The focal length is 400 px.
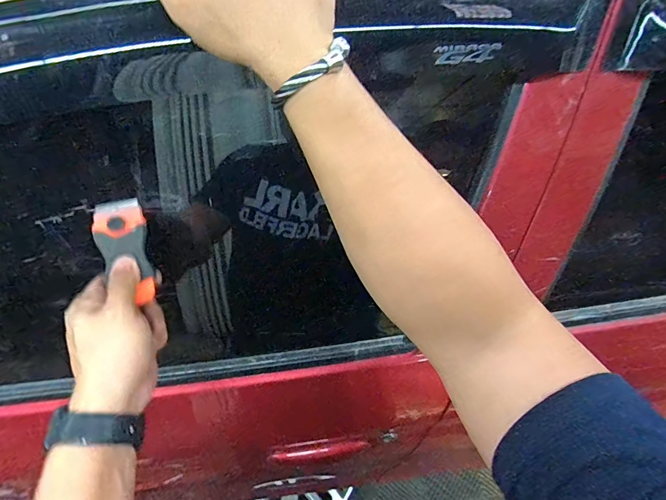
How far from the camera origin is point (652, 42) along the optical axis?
1.266 feet

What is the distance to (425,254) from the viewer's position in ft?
0.95

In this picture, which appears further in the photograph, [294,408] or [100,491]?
[294,408]

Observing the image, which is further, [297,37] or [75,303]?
[75,303]

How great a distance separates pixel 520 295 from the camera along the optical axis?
0.29 metres

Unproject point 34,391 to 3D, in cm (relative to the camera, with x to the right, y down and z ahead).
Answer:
(-37.8, 17.9, 51.0)

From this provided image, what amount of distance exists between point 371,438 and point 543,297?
61.9 cm

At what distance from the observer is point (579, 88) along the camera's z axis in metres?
0.39

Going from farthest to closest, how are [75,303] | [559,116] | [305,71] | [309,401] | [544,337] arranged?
1. [309,401]
2. [559,116]
3. [75,303]
4. [544,337]
5. [305,71]

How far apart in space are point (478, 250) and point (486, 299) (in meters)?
0.04

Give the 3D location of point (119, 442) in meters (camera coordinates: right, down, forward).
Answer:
(-0.165, 0.149, 0.311)

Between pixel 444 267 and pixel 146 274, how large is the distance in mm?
268

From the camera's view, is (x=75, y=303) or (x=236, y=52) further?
(x=75, y=303)

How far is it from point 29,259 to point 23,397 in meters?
0.24

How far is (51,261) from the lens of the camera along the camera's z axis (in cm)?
66.8

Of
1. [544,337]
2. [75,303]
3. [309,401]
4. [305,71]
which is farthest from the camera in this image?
[309,401]

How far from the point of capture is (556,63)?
1.198ft

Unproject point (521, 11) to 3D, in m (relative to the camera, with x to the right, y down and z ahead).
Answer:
(0.158, -0.199, 0.336)

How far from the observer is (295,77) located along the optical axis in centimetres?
26.2

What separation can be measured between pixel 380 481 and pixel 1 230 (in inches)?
38.82

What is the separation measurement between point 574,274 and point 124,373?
0.60 m

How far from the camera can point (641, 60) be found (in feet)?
1.39

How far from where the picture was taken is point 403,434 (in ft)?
3.33
